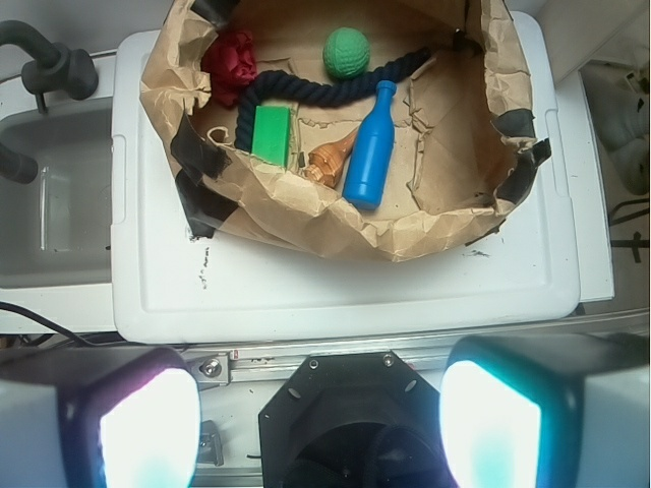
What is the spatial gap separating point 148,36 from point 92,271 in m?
0.231

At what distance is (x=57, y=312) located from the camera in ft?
0.980

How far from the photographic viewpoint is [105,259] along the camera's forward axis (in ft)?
0.990

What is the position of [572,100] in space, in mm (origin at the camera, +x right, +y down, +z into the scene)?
(259, -146, 305)

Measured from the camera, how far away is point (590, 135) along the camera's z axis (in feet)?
0.994

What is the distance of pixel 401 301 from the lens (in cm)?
29.2

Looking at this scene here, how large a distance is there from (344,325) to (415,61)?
244 millimetres

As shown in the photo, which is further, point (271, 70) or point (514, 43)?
point (271, 70)

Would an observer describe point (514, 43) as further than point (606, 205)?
No

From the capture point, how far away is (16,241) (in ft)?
1.001

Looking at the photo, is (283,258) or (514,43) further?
(283,258)

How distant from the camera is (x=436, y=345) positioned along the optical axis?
290 mm

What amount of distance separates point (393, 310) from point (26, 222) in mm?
357

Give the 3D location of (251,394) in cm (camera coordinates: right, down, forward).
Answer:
(-5.0, 12.8, 28.9)

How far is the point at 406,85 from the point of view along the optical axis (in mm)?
303

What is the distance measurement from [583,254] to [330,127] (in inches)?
10.37

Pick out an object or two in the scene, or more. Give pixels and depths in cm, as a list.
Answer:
- shell (332,161): 27.5 cm
- bottle (370,151): 27.1 cm
- white lid (336,284): 29.4 cm

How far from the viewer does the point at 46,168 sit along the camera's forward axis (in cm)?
31.0
